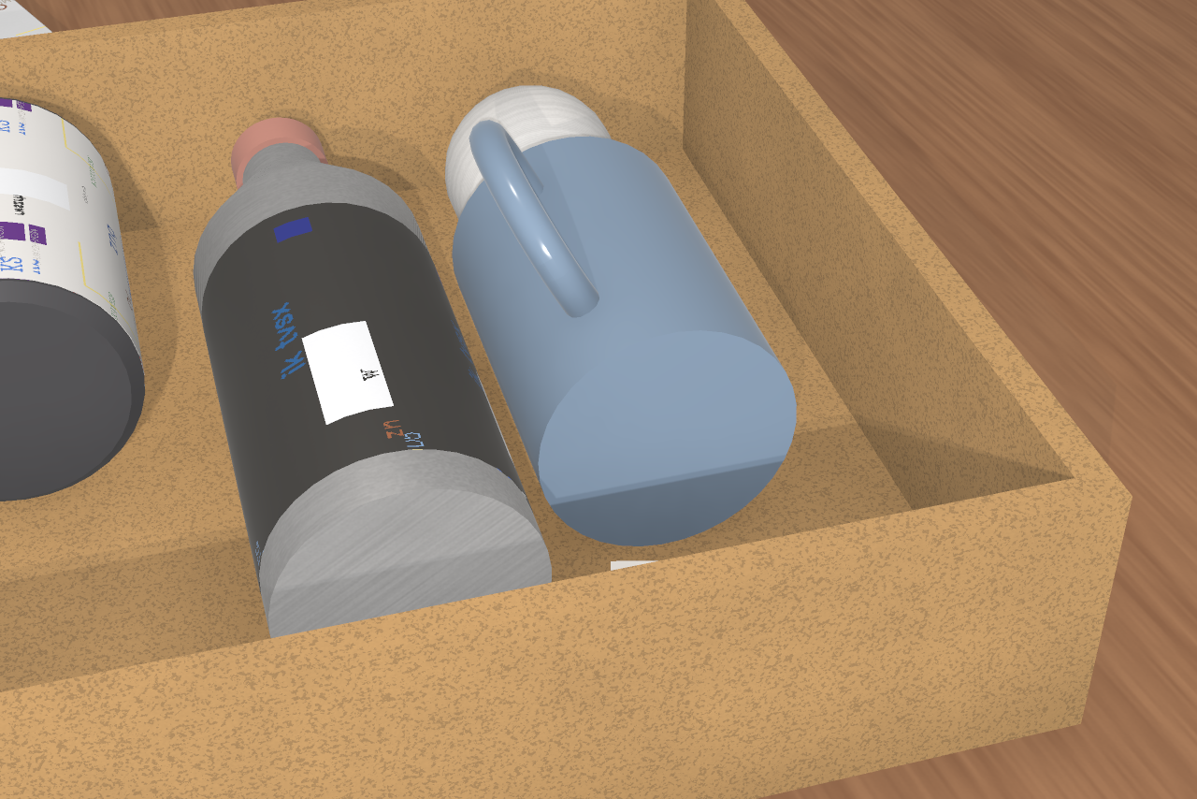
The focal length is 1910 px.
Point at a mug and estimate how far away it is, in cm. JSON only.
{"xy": [617, 341], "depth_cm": 48.3}
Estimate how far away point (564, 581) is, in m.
0.408
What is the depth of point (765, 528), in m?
0.530
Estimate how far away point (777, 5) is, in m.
0.791
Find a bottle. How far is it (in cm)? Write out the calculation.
Location: (351, 399)
Edges: (216, 392), (463, 338)
Span in the image = √((463 − 216)² + (392 − 338)²) = 253 px
Actual span ≈ 6.7 cm
Distance from the camera = focal length × actual span / span in the image = 1910 × 6.7 / 253 = 50.6 cm
